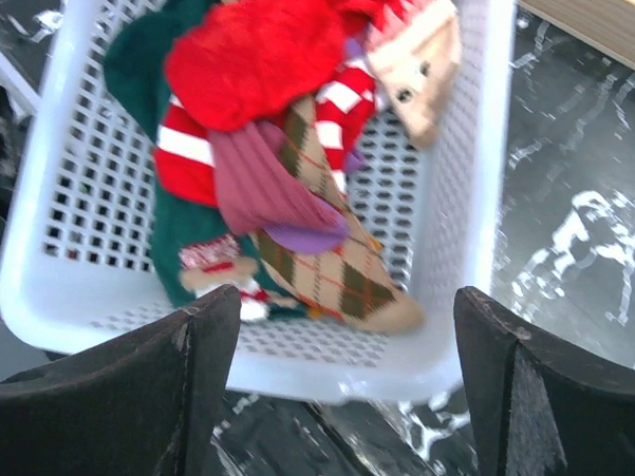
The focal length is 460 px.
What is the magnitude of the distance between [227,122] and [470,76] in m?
0.143

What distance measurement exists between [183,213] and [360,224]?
12.6cm

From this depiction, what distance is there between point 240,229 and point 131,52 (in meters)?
0.136

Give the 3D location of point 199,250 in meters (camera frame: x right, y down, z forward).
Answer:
(-0.083, 0.009, 0.337)

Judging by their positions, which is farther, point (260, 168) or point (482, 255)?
point (260, 168)

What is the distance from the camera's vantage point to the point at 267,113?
0.934 feet

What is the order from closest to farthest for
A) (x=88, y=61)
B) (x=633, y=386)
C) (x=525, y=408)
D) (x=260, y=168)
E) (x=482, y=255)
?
1. (x=633, y=386)
2. (x=525, y=408)
3. (x=482, y=255)
4. (x=260, y=168)
5. (x=88, y=61)

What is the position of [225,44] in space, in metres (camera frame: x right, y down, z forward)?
(-0.055, -0.118, 0.287)

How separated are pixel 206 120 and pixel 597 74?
0.277m

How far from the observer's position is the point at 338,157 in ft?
0.969

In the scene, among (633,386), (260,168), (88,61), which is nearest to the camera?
(633,386)

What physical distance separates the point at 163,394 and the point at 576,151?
12.48 inches

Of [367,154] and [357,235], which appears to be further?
[367,154]

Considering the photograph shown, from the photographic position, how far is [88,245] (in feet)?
1.003

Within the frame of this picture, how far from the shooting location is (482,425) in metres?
0.109

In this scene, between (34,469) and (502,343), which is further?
(502,343)

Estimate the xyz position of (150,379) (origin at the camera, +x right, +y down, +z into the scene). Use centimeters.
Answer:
(-3.1, 2.7, 9.0)

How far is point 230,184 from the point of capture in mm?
283

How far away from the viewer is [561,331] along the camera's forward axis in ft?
0.947

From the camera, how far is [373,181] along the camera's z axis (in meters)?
0.332

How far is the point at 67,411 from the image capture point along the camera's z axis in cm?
6.6

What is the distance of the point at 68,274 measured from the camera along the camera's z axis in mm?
293

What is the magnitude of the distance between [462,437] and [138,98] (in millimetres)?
312
